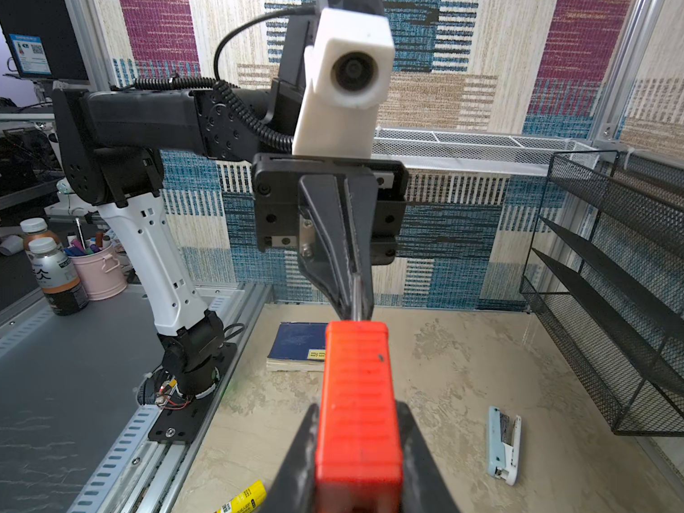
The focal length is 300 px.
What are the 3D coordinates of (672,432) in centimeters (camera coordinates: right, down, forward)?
(46.1, 22.9, 40.2)

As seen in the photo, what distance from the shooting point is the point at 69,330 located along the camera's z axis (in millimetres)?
694

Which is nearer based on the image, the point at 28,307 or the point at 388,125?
the point at 388,125

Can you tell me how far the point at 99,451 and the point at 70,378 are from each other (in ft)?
0.608

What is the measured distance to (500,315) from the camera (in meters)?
0.743

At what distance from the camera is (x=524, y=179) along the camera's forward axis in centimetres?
67.4

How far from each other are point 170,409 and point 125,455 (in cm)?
7.4

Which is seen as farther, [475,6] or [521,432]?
[475,6]

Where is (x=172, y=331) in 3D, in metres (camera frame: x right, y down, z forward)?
(-0.252, 0.104, 0.473)

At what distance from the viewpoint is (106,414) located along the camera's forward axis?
53.0 centimetres

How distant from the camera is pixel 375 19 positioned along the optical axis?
13.1 centimetres

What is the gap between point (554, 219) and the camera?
2.321 ft

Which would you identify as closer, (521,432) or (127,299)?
(521,432)

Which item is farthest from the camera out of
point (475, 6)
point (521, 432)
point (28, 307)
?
point (28, 307)

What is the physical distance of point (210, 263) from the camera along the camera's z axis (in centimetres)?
83.6

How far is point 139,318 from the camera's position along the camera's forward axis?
0.726 metres

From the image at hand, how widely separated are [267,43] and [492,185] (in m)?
0.554

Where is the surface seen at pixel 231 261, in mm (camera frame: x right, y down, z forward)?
(-290, 11, 828)

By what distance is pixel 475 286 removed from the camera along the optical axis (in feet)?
2.640

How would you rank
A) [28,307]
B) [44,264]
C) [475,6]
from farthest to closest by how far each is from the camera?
[28,307] > [44,264] > [475,6]

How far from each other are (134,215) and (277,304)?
0.420 meters

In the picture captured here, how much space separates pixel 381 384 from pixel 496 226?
0.748 metres

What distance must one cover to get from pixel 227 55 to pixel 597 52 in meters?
0.720
